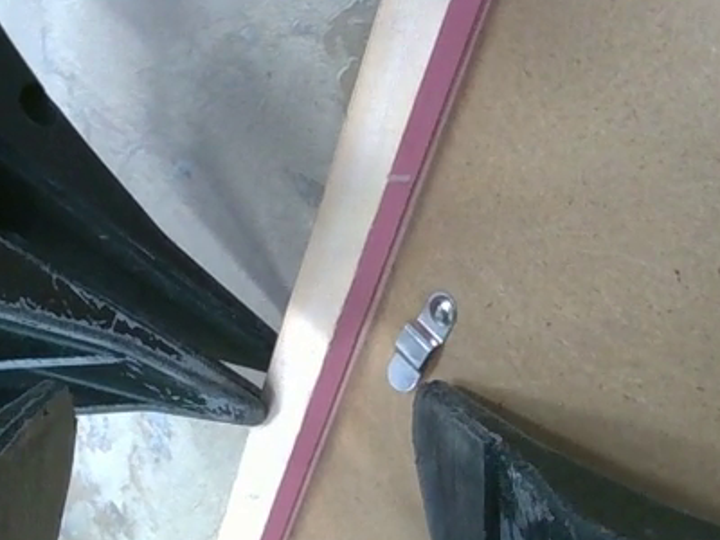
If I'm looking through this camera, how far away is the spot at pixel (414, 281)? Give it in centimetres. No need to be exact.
16 centimetres
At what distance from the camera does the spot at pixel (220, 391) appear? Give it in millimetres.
170 millimetres
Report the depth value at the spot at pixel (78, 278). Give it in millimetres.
163 millimetres
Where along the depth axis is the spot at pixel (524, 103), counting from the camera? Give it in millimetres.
133 millimetres
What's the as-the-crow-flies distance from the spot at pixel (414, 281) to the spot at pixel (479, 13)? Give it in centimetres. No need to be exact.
5 centimetres
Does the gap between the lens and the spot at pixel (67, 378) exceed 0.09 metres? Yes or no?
Yes
